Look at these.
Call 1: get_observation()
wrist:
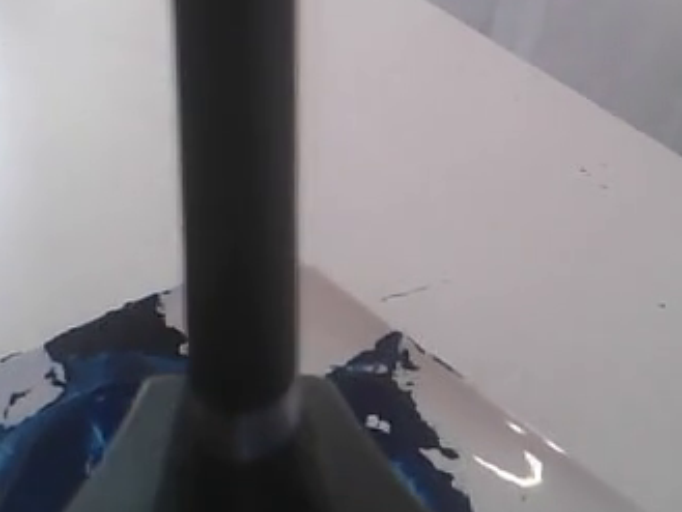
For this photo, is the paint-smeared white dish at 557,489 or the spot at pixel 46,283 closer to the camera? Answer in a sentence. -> Of the paint-smeared white dish at 557,489 and the spot at pixel 46,283, the shallower in depth is the paint-smeared white dish at 557,489.
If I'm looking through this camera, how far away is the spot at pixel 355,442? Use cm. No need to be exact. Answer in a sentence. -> The camera's distance to the spot at pixel 355,442 comes out to 10 cm.
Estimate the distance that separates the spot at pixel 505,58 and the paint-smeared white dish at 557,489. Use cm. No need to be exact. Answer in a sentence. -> The spot at pixel 505,58 and the paint-smeared white dish at 557,489 sit about 48 cm from each other.
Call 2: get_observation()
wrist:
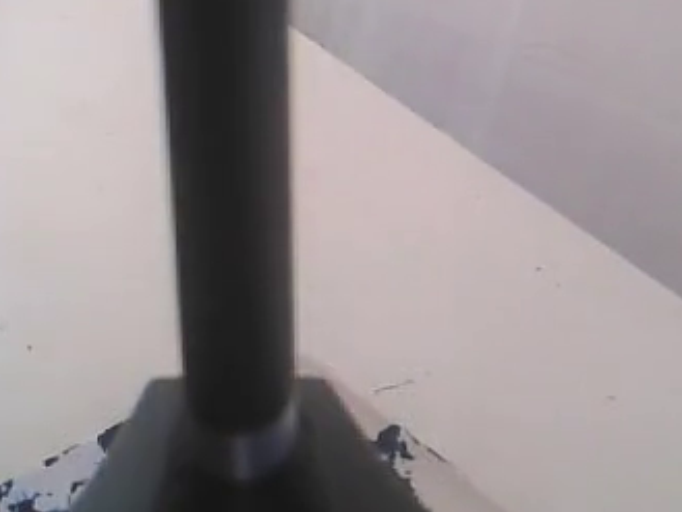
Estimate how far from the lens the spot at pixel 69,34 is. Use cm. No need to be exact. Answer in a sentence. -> The estimated depth of the spot at pixel 69,34 from the camera is 101 cm.
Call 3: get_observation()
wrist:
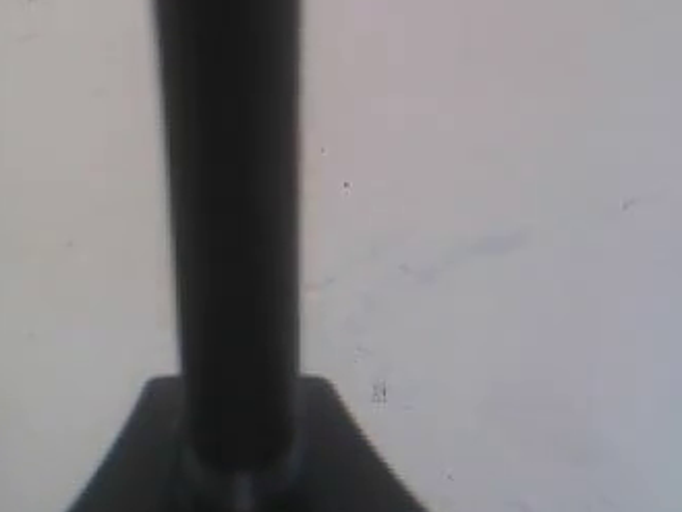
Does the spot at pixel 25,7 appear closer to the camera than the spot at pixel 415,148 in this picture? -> no
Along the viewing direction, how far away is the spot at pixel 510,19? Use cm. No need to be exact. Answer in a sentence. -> The spot at pixel 510,19 lies at roughly 48 cm from the camera.
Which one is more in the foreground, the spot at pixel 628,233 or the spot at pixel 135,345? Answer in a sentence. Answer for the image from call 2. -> Of the spot at pixel 628,233 and the spot at pixel 135,345, the shallower in depth is the spot at pixel 135,345.
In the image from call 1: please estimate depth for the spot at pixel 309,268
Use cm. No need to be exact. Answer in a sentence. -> The estimated depth of the spot at pixel 309,268 from the camera is 51 cm.
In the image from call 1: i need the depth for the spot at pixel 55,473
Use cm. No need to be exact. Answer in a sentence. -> As far as I can tell, the spot at pixel 55,473 is 38 cm from the camera.
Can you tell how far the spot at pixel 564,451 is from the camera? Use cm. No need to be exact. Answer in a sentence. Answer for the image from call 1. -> The range from the camera to the spot at pixel 564,451 is 44 cm.
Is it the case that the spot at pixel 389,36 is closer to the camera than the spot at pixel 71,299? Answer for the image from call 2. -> no
